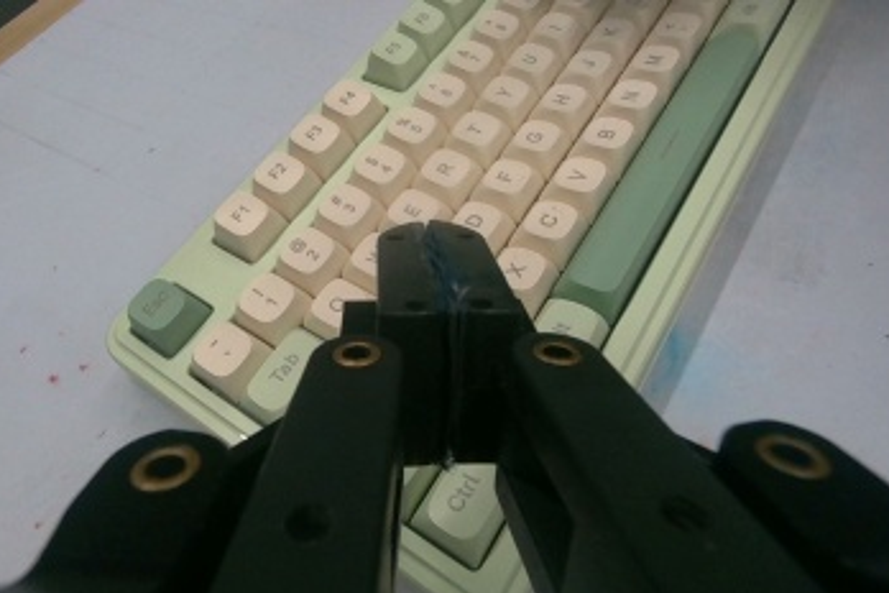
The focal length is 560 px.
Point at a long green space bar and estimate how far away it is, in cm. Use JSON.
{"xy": [609, 261], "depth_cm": 14.9}
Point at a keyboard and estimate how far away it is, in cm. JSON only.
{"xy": [545, 121], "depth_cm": 17.8}
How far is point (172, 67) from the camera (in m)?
0.301
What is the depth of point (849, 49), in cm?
20.6
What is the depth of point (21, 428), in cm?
19.5
